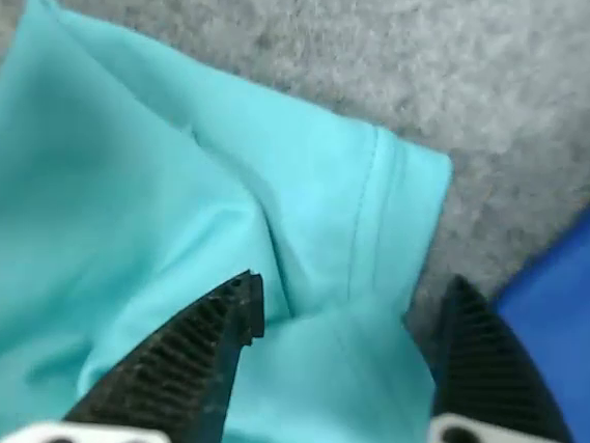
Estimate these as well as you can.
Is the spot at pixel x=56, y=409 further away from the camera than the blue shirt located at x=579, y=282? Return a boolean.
True

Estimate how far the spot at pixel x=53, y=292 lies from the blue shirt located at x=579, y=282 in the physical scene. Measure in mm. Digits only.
157

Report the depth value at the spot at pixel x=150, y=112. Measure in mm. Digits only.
135

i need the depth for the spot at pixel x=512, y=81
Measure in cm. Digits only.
14.4

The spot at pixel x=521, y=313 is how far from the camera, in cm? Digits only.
13.8

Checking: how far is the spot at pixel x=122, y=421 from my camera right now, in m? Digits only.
0.081

